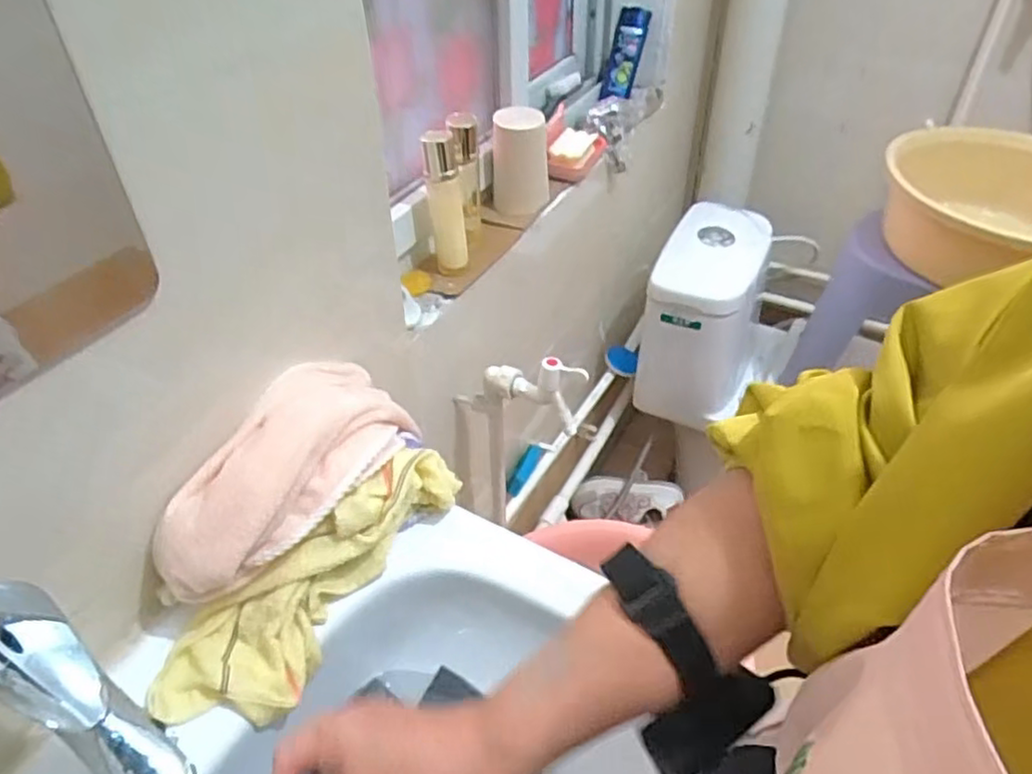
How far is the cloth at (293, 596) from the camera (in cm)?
54.1
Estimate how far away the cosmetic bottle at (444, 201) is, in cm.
82.0
